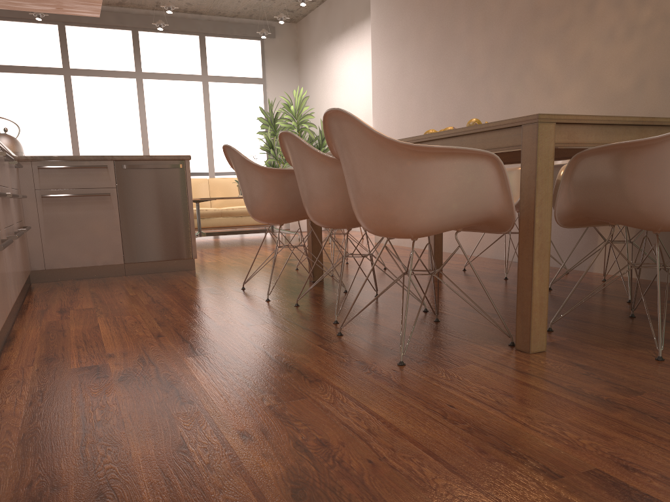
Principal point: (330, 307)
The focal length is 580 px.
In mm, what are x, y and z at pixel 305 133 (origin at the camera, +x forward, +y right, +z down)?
(8758, -386, -2642)

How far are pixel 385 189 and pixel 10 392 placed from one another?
136 centimetres

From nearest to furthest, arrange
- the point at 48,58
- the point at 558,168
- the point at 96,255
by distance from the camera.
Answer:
the point at 558,168
the point at 96,255
the point at 48,58

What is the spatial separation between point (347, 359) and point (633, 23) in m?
2.87

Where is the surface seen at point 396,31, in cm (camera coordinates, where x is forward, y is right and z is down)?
(570, 65, -273)

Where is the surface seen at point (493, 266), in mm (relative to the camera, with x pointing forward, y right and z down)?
(4302, 1213, -303)

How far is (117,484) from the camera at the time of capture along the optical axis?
3.94ft

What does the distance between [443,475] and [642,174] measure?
1.32 metres

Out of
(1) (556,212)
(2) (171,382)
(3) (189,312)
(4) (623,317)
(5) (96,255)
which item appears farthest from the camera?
(5) (96,255)

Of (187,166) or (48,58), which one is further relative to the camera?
(48,58)

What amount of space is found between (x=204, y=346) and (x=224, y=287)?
1.46m

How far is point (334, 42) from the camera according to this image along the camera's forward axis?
8563mm

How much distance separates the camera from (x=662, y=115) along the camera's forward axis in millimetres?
3294

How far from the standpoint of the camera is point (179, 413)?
1.58 meters

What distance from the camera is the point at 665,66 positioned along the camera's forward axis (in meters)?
3.25

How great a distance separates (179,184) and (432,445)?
3.68 m

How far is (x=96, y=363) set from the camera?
2098mm

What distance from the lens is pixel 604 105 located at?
11.9ft

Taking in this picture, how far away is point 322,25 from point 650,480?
29.6ft

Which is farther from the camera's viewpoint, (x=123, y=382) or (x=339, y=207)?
(x=339, y=207)

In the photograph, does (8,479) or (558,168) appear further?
(558,168)

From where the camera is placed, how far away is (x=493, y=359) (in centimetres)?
199

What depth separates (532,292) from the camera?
1990mm
